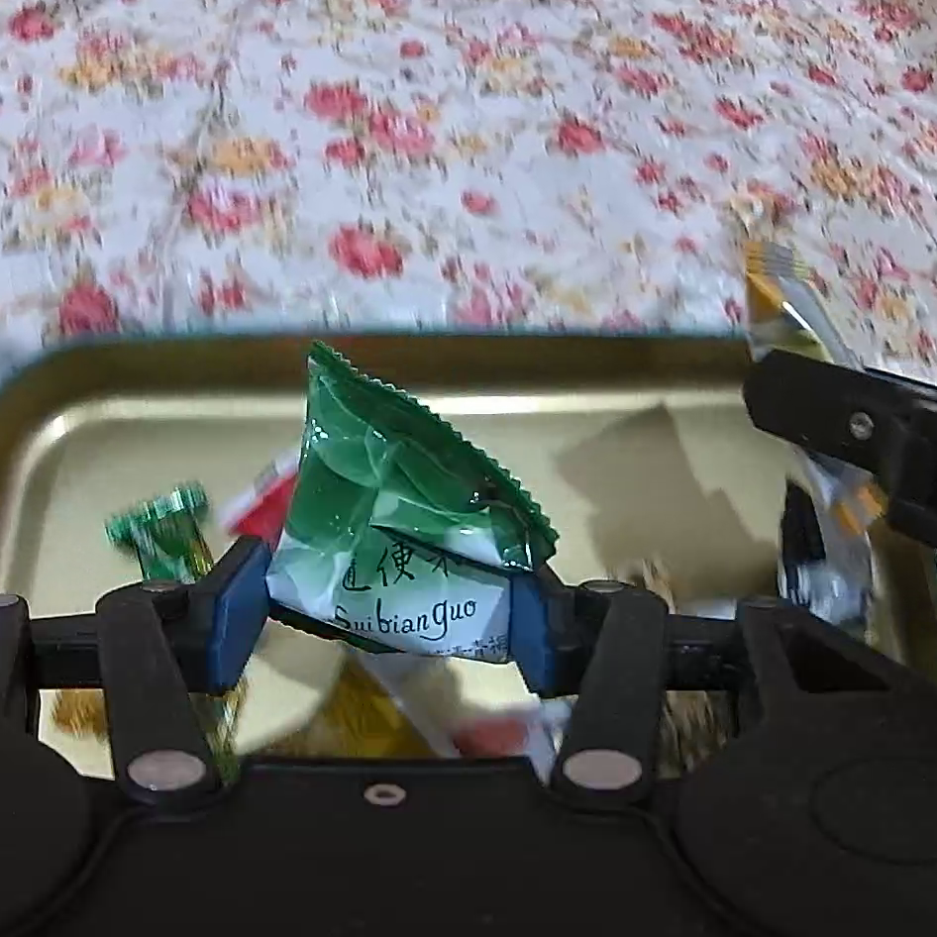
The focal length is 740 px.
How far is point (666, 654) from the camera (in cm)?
8.1
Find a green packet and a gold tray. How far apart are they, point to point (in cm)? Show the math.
Green packet: pixel (405, 537), depth ≈ 13.6 cm
Gold tray: pixel (630, 438), depth ≈ 24.6 cm
Offset in the image plane ≈ 8.1 cm
Depth offset = 24.6 − 13.6 = 11.0 cm
Distance = √(offset in the image plane² + depth offset²) = √(8.1² + 11.0²) = 13.7 cm
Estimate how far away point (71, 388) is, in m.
0.233
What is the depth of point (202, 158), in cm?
28.0
